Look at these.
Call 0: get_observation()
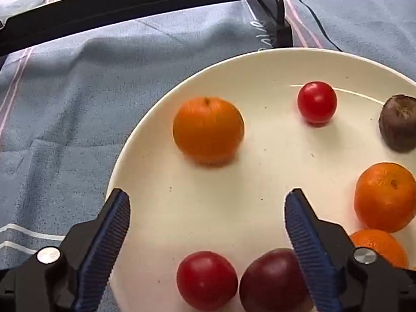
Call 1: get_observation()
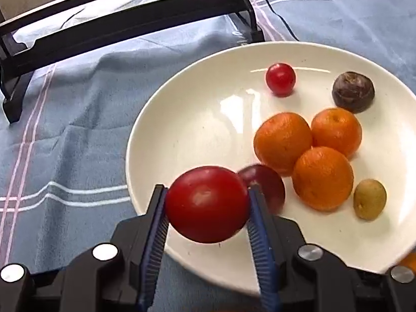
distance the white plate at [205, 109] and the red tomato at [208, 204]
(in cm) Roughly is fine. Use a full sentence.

From the white plate at [205, 109] to the red tomato at [208, 204] it is 20 centimetres.

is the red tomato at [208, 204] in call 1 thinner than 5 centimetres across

Yes.

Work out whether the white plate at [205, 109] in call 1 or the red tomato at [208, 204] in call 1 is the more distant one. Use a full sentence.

Of the pair the white plate at [205, 109] in call 1 and the red tomato at [208, 204] in call 1, the one farther out is the white plate.

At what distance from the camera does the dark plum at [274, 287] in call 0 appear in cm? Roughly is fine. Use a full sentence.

The camera depth at the dark plum at [274, 287] in call 0 is 12 centimetres.

